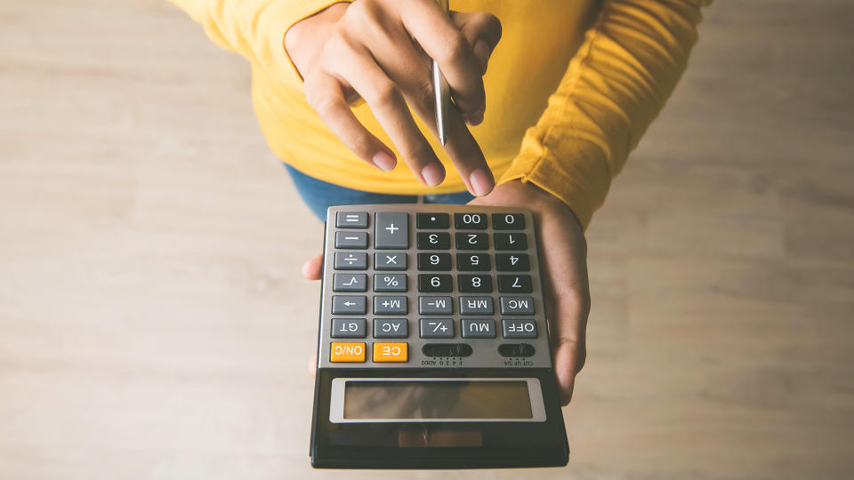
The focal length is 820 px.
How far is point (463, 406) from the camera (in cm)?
49.2
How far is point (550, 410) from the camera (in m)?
0.49
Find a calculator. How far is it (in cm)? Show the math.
Location: (434, 342)
Edge pixels: (407, 205), (457, 467)
Size in pixels = √((457 - 407)² + (467 - 205)²) = 267 px
Real size ≈ 16.7 cm
Distance = focal length · real size / size in pixels = 820 · 16.7 / 267 = 51.3 cm
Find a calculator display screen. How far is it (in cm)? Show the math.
Location: (437, 401)
Edge pixels: (344, 399), (529, 401)
Size in pixels = √((529 - 344)² + (401 - 399)²) = 185 px
Real size ≈ 11.2 cm
Distance = focal length · real size / size in pixels = 820 · 11.2 / 185 = 49.6 cm
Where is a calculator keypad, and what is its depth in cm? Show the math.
Location: (431, 288)
Edge pixels: (325, 283), (540, 295)
Size in pixels = √((540 - 325)² + (295 - 283)²) = 215 px
Real size ≈ 14.0 cm
Distance = focal length · real size / size in pixels = 820 · 14.0 / 215 = 53.4 cm
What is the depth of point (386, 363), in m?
0.51
